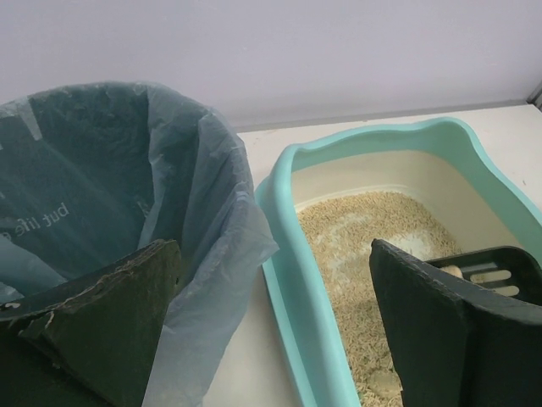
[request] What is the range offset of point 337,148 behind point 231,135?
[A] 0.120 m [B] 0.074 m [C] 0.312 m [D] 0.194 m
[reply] D
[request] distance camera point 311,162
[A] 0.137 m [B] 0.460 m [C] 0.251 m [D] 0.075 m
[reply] B
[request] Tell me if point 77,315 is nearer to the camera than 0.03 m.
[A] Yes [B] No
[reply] B
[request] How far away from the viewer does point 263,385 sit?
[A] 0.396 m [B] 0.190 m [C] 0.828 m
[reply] A
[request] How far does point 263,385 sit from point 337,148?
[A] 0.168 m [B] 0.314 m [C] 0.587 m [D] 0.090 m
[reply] B
